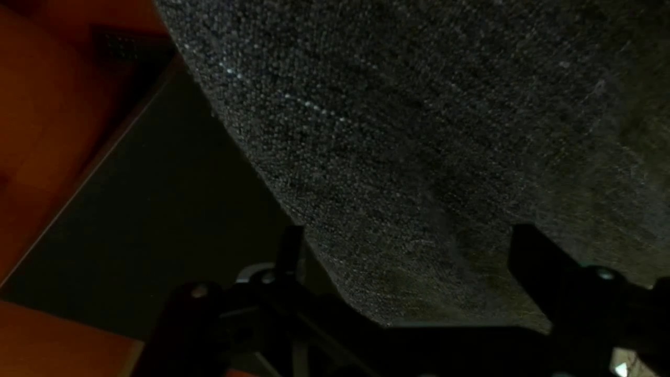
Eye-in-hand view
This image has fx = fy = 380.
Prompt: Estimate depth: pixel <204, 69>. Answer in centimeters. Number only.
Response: 18.9

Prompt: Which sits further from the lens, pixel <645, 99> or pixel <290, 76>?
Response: pixel <645, 99>

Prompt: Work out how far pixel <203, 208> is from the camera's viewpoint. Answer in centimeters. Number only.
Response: 28.4

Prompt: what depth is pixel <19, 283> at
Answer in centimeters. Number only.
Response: 29.1

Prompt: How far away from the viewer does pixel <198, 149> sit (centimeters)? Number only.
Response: 25.6

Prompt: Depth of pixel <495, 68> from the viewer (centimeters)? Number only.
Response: 22.4

